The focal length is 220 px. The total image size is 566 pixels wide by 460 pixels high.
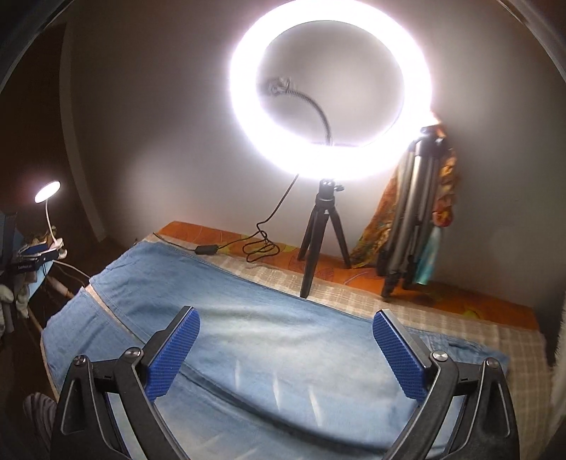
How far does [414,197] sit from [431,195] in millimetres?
31

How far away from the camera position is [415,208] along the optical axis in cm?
29.5

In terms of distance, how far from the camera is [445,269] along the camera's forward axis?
0.38m

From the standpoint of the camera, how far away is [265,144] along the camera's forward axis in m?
0.29

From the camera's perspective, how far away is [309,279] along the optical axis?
387 millimetres

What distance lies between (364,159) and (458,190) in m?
0.19

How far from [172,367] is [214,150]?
0.47m

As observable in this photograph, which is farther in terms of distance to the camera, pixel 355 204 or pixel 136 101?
pixel 136 101

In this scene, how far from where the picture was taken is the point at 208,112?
0.40 metres

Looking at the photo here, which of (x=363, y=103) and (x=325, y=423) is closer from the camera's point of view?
(x=325, y=423)

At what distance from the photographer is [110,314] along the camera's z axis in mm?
341

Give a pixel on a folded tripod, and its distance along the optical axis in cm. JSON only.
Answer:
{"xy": [410, 219], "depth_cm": 30.5}

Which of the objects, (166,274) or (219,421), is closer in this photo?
(219,421)

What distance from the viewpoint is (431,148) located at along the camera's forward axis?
0.752 feet

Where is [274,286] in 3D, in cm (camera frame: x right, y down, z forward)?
(-2.0, 8.2, 41.5)

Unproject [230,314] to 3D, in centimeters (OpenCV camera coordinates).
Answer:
(-9.5, 12.4, 36.0)

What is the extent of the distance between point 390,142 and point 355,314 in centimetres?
28.6

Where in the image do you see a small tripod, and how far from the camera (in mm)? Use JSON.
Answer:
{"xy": [319, 223], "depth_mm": 358}

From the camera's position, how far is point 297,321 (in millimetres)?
349
